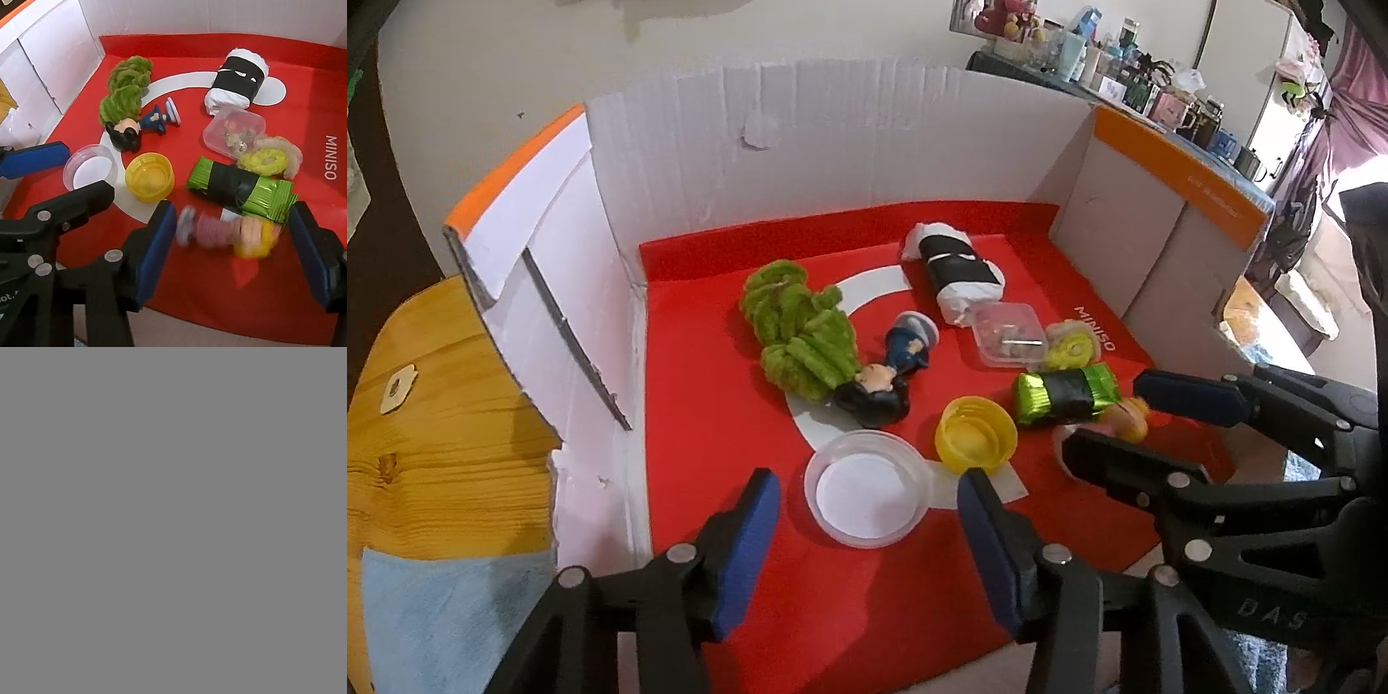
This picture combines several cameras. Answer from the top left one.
Query: dist the surface at 289,57 to the surface at 32,192, in millimeters?
Result: about 239 mm
Query: I want to know how far the surface at 239,338 is from the surface at 341,219. In millimeters, please.
Result: about 84 mm
Query: From the camera, how far is the surface at 284,250, in millimeters?
Result: about 117 mm
Query: Camera distance of the surface at 289,57, in millimeters?
Result: about 173 mm
Query: How much more distant than the surface at 341,219 is the surface at 148,48, in millimeters?
Result: about 107 mm
